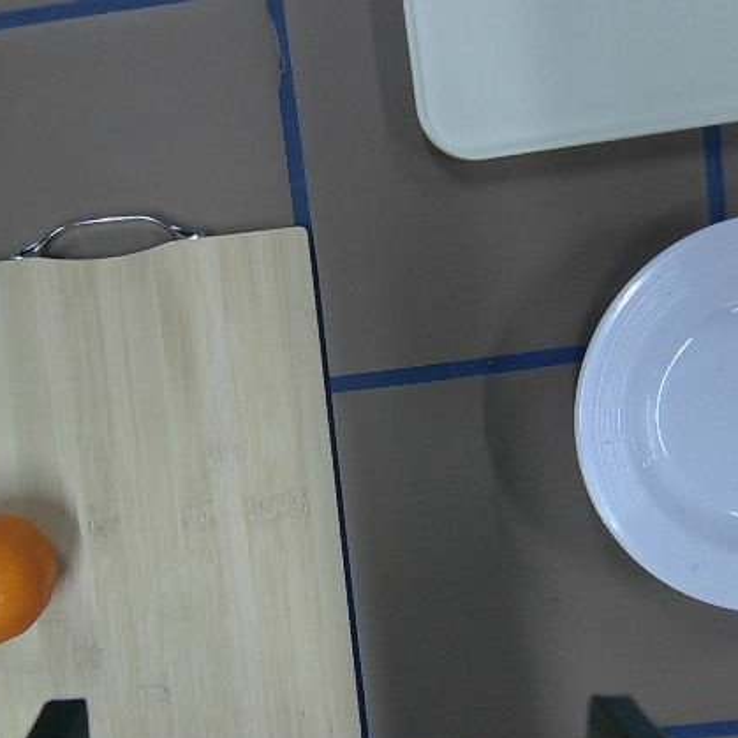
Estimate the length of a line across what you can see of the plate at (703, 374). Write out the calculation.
Physical size ≈ 20.7 cm
Edges: (701, 231), (701, 599)
Apparent size = 599 - 231 = 368 px
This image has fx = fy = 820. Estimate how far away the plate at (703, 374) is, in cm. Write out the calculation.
Distance = focal length × physical size / apparent size = 820 × 20.7 / 368 = 46.1 cm
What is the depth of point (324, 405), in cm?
49.1
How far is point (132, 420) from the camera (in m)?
0.50
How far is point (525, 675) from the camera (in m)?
0.50
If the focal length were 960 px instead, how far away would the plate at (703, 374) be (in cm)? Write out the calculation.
Distance = focal length × physical size / apparent size = 960 × 20.7 / 368 = 54.0 cm
